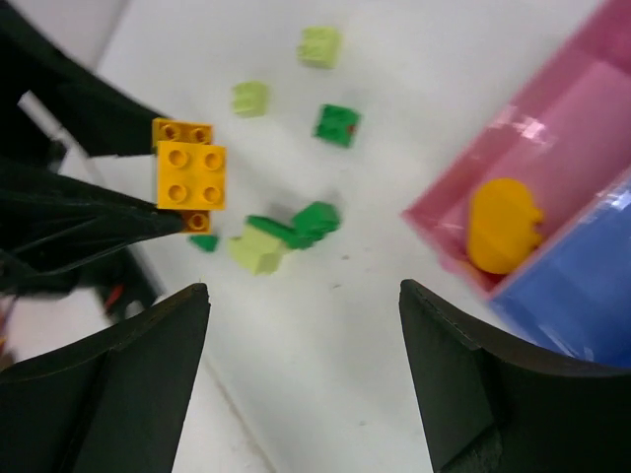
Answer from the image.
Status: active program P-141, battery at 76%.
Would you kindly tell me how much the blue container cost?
I'm sorry, but I can't tell its price from the photo.
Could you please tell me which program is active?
P-141.
Is the orange lego seen at (x=503, y=225) less than 20 inches away from where the picture was taken?
Yes.
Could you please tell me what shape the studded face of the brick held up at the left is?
It is roughly square.
How far is the point at (x=135, y=32) from me, looking through this camera in inches?
22.1
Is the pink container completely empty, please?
No, it isn't.
From where this photo was taken, how far away is the point at (x=370, y=204) in inches?
13.5
